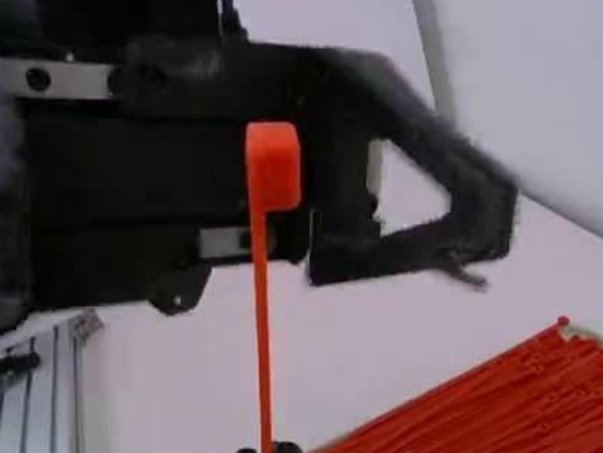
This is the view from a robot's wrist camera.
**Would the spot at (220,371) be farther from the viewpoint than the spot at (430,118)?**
yes

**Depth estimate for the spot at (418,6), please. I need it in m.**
Roughly 0.852 metres from the viewpoint.

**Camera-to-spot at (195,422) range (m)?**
It's about 0.640 metres away.

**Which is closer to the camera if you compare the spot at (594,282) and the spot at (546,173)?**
That would be the spot at (594,282).

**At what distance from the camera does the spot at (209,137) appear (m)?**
Approximately 0.156 metres.

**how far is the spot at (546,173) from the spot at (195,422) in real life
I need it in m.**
Estimated: 0.550 metres.

